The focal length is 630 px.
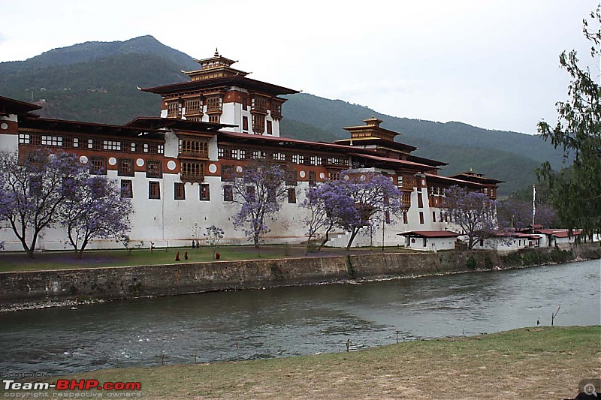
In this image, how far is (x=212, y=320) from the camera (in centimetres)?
3288

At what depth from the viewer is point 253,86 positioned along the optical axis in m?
78.0

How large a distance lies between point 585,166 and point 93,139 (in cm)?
4085

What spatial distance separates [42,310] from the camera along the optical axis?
35.3 metres

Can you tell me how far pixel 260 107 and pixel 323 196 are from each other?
23.0 m

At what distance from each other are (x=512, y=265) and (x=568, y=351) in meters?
56.0

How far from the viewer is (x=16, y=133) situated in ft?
157

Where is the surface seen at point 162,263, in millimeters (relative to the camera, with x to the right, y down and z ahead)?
(-9831, 4500, 44688)

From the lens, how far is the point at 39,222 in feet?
141

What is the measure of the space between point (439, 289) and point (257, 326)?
21.1 metres

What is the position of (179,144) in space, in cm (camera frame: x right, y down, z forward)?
(-1123, -515, 5800)

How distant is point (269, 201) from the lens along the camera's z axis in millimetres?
59719

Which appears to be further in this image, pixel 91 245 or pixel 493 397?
pixel 91 245

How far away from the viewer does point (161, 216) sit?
56.5m

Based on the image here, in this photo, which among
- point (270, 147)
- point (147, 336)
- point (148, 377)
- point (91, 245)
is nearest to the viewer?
point (148, 377)

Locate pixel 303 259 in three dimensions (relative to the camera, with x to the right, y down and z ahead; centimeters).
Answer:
(27, 483, 5097)

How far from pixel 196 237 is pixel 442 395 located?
46718 mm

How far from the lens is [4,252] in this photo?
4525cm

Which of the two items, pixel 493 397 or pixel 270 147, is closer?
pixel 493 397

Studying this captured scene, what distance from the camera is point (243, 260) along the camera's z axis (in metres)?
47.9

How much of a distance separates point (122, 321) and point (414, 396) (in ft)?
72.4

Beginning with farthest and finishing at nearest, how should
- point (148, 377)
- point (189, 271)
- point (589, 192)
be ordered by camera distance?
point (189, 271) → point (589, 192) → point (148, 377)

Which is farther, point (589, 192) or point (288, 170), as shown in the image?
point (288, 170)
